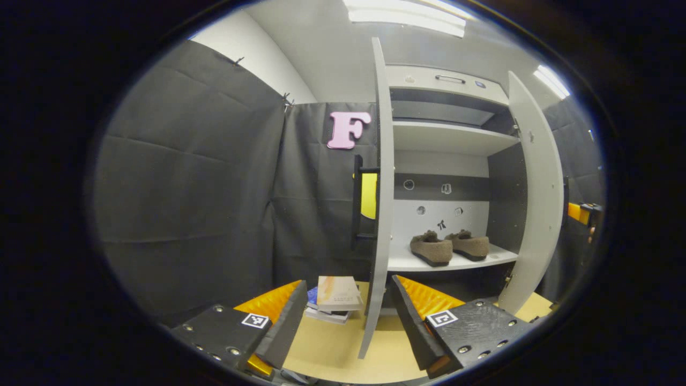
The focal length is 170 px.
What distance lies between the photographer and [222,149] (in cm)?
68.9

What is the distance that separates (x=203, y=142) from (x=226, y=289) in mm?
878

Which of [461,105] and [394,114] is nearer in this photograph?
[461,105]

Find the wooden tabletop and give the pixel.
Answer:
(332, 348)

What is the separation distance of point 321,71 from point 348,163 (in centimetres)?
178.2

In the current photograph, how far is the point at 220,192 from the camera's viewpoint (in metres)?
0.695

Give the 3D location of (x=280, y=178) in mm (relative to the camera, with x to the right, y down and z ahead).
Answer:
(-443, -133, 1106)

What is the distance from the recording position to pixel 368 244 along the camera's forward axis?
102.1 cm

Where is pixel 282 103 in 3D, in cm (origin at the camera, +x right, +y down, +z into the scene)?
(-49.2, -82.7, 111.1)

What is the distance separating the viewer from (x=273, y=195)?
1.101 m

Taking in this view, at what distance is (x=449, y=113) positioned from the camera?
0.560 m

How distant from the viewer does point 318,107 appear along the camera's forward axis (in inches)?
45.21

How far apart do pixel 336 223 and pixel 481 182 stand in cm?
86.3

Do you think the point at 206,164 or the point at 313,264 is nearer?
the point at 206,164

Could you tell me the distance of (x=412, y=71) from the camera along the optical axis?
17.24 inches

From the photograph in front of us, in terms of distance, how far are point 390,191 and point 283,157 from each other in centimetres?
108.0

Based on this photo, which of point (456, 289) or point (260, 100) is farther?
point (260, 100)

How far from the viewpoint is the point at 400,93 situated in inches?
19.60
